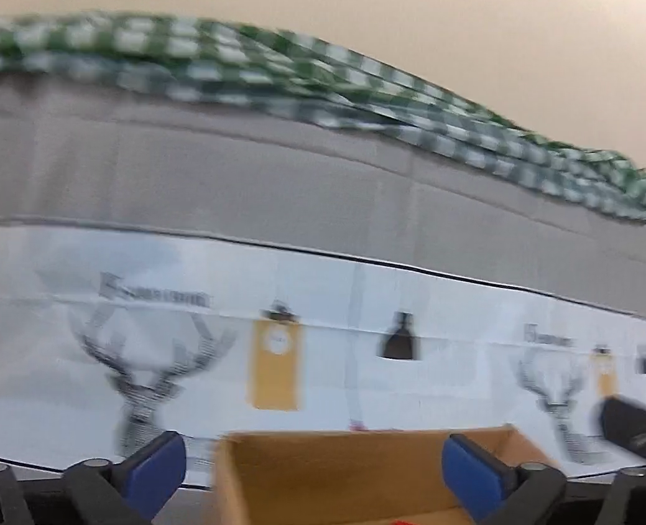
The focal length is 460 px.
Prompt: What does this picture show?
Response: A gripper with blue pads is in front of an open cardboard box, with a white printed covering showing deer heads, tags and lamps behind it and a green and white checked cloth draped above.

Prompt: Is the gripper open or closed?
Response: The gripper is open.

Prompt: how far pixel (645,191) from the open cardboard box seen at (323,488)
Reply in plain English.
Response: About 96.8 centimeters, straight-line.

